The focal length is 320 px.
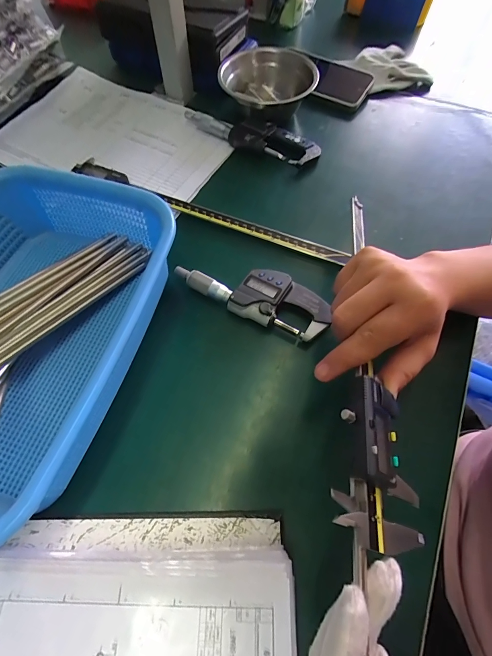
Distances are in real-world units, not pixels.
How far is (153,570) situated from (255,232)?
306mm

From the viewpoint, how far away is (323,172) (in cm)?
39.8

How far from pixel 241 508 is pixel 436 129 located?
0.51m

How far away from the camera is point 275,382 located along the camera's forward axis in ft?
0.93

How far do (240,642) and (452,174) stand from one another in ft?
1.62

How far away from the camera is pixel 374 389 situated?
0.19 metres

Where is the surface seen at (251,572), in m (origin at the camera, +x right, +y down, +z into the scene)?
(0.004, 0.154, 0.202)

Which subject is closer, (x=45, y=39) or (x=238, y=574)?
(x=238, y=574)

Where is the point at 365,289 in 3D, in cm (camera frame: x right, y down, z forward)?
(7.8, -2.5, 20.8)

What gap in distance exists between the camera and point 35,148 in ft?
1.34

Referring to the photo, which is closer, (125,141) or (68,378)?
(68,378)

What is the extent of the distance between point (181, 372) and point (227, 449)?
0.258 feet

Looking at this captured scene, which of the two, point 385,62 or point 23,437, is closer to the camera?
point 23,437

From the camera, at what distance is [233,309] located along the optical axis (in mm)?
302

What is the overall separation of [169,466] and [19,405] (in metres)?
0.14

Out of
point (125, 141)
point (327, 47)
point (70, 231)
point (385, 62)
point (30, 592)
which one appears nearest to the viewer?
point (30, 592)

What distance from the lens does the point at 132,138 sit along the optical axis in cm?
41.5

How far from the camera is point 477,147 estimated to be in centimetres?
41.1

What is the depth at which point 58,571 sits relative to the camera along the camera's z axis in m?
0.20

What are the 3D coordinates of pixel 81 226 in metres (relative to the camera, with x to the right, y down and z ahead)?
(-0.175, -0.107, 0.340)

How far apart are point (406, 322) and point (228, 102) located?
40.5 cm

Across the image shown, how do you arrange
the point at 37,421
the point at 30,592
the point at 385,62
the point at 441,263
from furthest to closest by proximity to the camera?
the point at 385,62 > the point at 37,421 > the point at 441,263 > the point at 30,592

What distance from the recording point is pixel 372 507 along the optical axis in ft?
0.54
